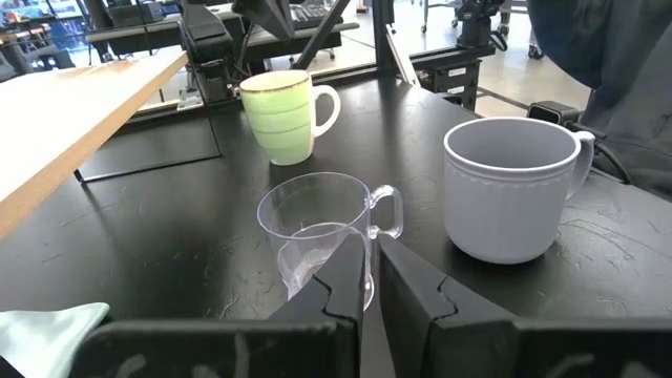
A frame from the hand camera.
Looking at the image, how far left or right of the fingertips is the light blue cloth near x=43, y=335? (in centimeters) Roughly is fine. That's 22 cm left.
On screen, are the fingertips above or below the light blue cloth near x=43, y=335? In the photo, the fingertips are above the light blue cloth near x=43, y=335.
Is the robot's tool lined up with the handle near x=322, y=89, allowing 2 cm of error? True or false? false
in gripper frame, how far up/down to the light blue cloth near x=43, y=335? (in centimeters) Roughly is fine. It's 12 cm down in the gripper's frame.
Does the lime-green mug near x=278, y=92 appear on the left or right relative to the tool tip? My answer: left.
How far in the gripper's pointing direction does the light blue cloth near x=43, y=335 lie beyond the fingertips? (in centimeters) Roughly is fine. 9 cm ahead.
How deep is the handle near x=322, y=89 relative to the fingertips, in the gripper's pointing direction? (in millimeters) 361 mm.
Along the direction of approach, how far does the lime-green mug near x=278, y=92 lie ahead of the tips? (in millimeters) Roughly 298 mm.
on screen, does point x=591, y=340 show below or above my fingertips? Point x=591, y=340 appears below the fingertips in the image.
